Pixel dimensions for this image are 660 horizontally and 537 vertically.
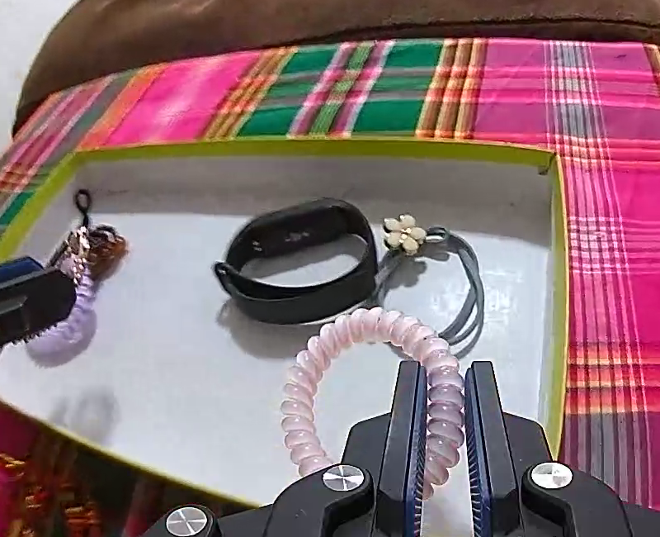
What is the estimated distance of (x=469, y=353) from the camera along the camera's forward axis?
0.17 meters

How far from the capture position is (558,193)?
17.3 centimetres

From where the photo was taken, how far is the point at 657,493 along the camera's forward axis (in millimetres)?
123

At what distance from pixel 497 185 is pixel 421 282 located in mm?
53

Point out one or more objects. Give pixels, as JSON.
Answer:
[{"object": "pale pink spiral hair tie", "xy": [354, 370]}, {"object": "grey flower hair tie", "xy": [435, 258]}]

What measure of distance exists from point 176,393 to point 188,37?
2.027 feet

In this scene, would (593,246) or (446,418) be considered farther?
(593,246)

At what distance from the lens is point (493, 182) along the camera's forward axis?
7.98 inches

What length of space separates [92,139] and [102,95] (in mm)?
74

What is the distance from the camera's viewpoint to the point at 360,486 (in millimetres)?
79

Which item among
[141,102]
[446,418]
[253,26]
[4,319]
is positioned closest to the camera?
[446,418]

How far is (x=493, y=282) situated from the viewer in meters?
0.19

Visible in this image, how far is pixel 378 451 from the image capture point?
9.1cm

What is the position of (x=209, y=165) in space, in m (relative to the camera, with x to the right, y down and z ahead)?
(-0.064, -0.052, 0.256)

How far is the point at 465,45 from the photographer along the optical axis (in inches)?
12.50

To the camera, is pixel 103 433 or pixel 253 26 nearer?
pixel 103 433

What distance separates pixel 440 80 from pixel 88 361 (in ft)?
0.83

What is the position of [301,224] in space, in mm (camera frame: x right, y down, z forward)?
(-12, -19, 216)
